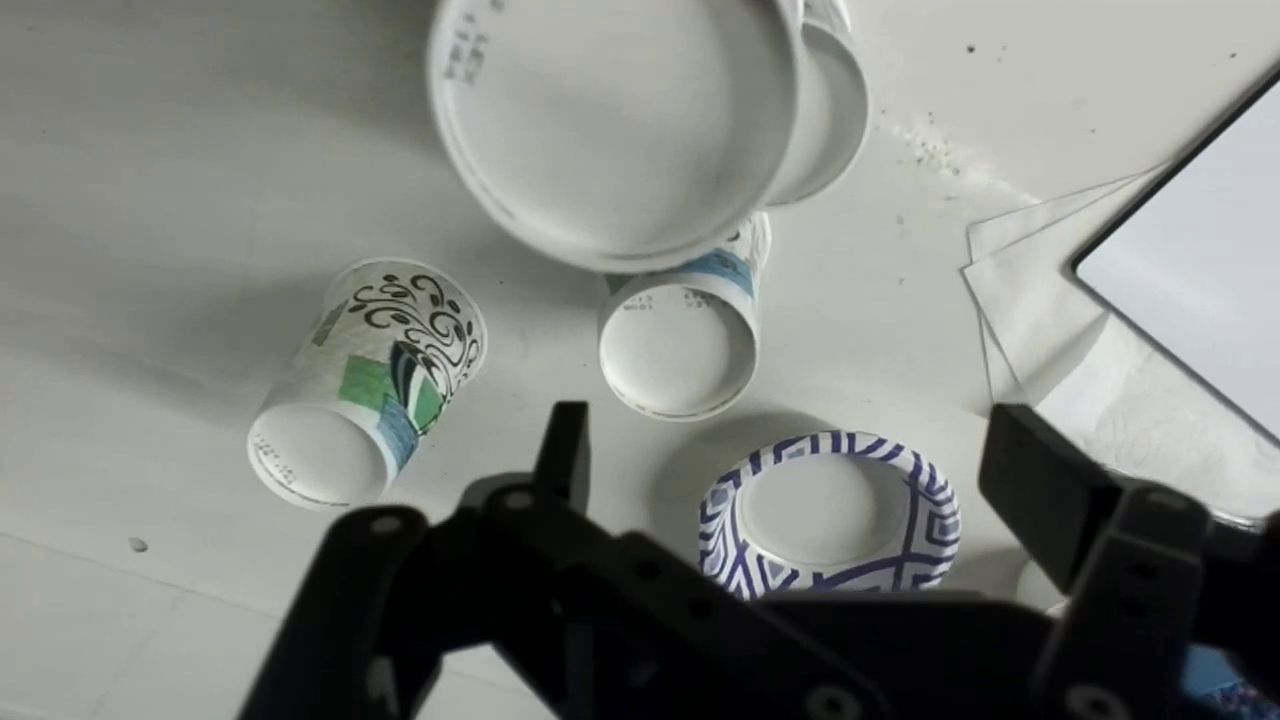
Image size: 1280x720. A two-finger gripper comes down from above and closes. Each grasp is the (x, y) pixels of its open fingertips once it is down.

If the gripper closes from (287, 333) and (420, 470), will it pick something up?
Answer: Yes

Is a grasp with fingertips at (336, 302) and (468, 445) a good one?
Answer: No

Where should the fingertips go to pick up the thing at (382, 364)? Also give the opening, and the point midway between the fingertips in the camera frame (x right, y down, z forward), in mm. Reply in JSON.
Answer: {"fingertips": [[264, 353], [439, 452]], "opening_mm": 85, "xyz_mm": [-129, 19, 325]}

